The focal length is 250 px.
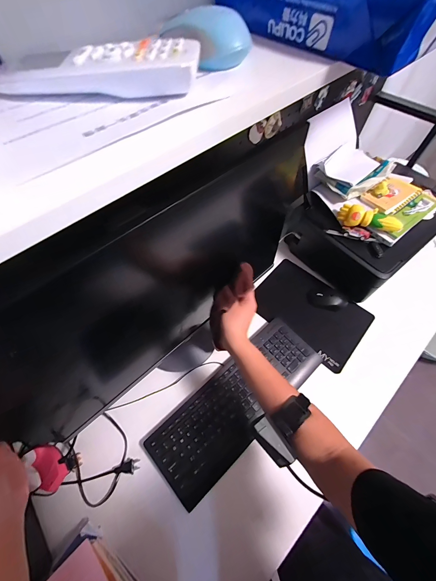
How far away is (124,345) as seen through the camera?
2.049ft

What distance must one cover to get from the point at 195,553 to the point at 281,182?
825 mm

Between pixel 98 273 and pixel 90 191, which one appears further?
pixel 98 273

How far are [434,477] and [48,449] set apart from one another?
5.305 ft

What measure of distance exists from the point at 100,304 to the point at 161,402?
275 millimetres

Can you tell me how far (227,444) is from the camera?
514mm

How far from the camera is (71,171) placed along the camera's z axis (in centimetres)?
16.1

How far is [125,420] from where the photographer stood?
1.765 ft

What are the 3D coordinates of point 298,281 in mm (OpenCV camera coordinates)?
(225, -24, 705)

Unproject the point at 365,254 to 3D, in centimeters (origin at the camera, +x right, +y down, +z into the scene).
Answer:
(35.9, -8.7, 61.3)

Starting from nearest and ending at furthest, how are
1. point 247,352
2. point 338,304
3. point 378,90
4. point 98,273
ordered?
point 247,352, point 98,273, point 338,304, point 378,90

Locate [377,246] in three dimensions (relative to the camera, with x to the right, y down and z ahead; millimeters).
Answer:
(381, -104, 601)

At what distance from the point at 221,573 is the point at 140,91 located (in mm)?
690

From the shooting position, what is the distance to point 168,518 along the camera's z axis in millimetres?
469

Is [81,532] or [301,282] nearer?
[81,532]

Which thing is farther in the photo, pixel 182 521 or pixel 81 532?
pixel 182 521

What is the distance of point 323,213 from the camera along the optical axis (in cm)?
65.3

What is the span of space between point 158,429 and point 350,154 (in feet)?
2.927

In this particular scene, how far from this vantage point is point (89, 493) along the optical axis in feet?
1.563

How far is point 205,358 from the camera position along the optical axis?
60.7 cm

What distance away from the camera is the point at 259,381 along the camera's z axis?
40.4 cm

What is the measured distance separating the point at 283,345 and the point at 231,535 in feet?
1.234

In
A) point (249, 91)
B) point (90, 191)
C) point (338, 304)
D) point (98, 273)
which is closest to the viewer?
point (90, 191)
